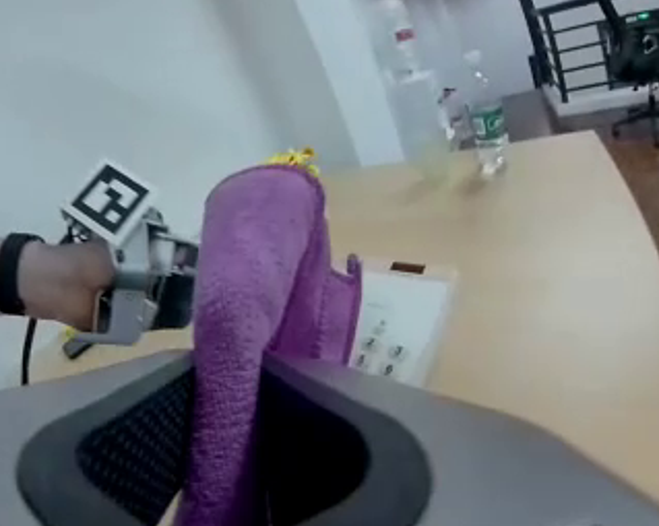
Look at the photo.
**How much distance separates the camera from the cloth at (246,364)?
(1) 47 mm
(2) 143 mm
(3) 68 mm
(4) 99 mm**
4

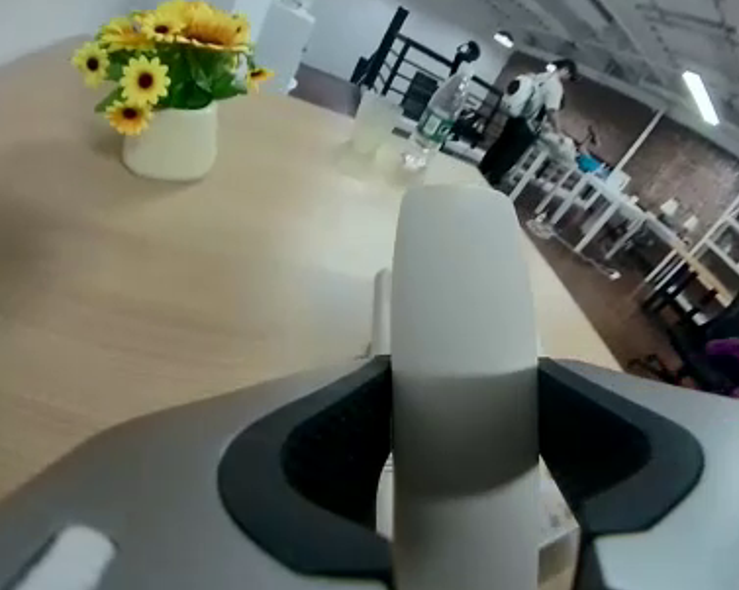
**How much distance separates the camera from the handset at (459,336)?
(1) 203 mm
(2) 103 mm**
2

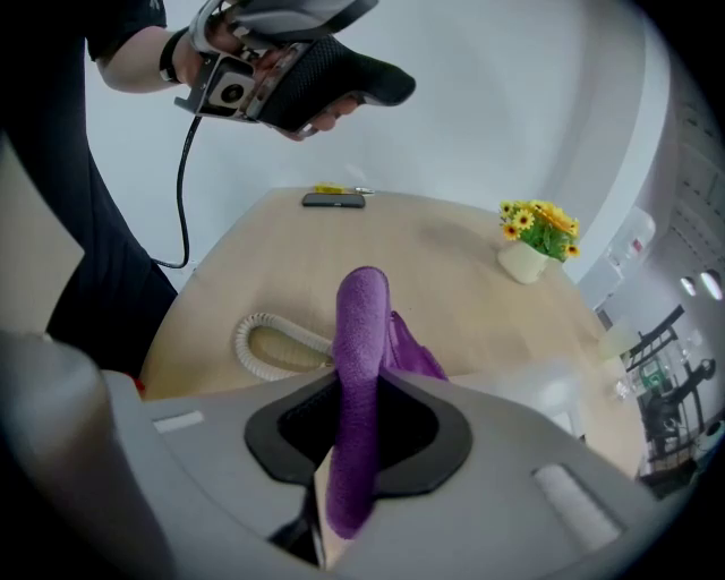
**How much distance separates the camera from the cloth at (359,340)?
(1) 36 mm
(2) 60 mm
(3) 101 mm**
3

